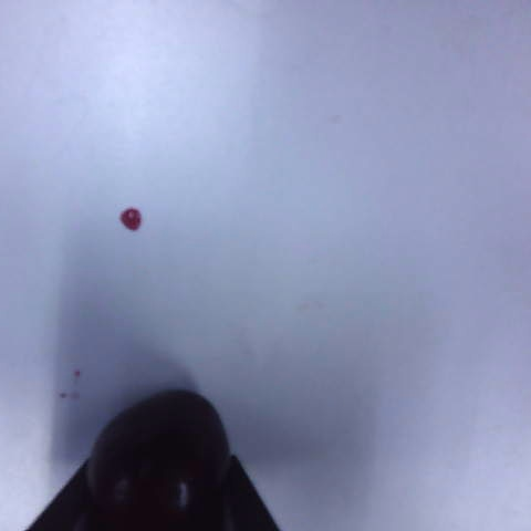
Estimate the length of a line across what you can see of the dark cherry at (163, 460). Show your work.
Real size ≈ 2.5 cm
Edges: (90, 460), (228, 460)
Apparent size = 228 − 90 = 138 px
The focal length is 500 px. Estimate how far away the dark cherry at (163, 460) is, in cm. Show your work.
Depth = focal length × real size / apparent size = 500 × 2.5 / 138 = 9.1 cm
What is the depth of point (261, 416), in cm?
11.0
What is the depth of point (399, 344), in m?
0.11
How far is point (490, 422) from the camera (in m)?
0.11
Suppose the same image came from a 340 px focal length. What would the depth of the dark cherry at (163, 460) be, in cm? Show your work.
Depth = focal length × real size / apparent size = 340 × 2.5 / 138 = 6.2 cm
